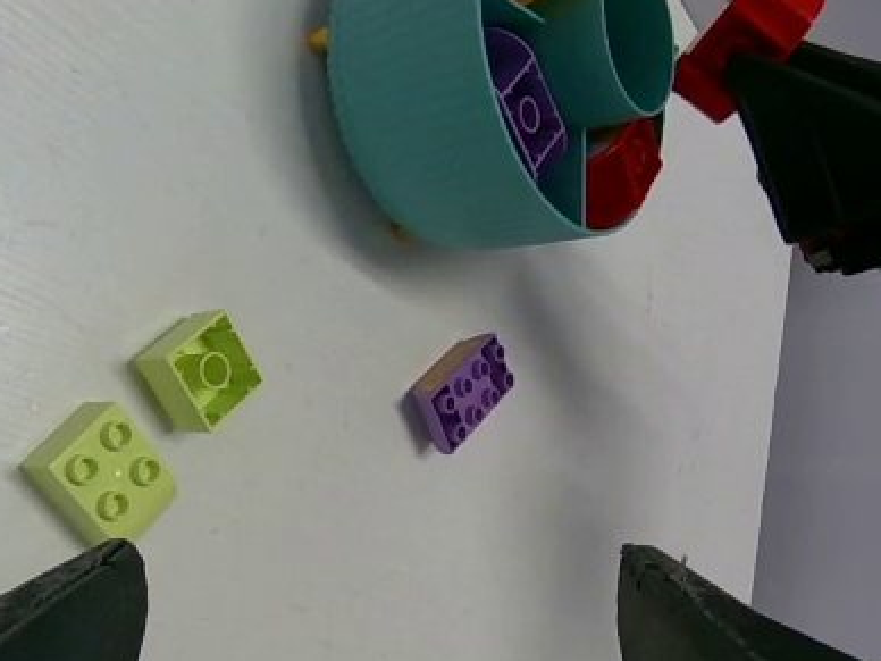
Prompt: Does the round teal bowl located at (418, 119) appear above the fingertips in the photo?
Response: Yes.

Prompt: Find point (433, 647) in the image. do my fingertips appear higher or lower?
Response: Higher.

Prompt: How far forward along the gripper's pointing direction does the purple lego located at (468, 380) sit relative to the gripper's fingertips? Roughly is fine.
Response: Roughly 9 in.

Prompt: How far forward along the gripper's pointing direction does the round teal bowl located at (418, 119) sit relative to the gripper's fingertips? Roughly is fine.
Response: Roughly 9 in.

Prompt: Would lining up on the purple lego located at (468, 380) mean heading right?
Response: yes

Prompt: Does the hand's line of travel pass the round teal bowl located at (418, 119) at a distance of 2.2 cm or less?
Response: no

